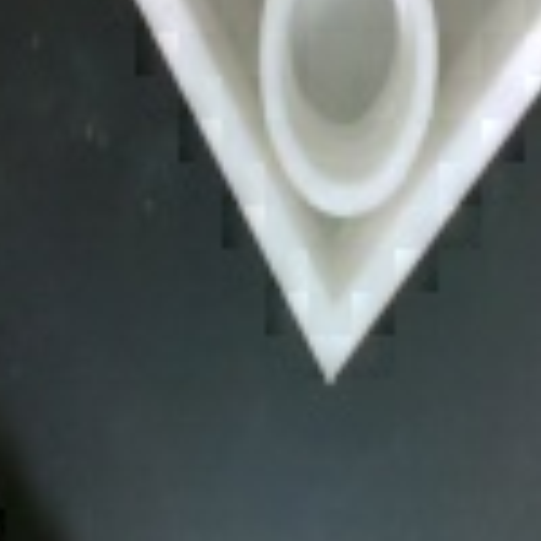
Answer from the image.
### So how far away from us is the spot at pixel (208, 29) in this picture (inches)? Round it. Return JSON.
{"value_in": 6}

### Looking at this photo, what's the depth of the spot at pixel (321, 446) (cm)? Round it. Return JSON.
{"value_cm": 19}

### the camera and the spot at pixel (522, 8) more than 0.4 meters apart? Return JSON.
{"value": false}

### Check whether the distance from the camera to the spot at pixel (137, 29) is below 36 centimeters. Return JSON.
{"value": true}

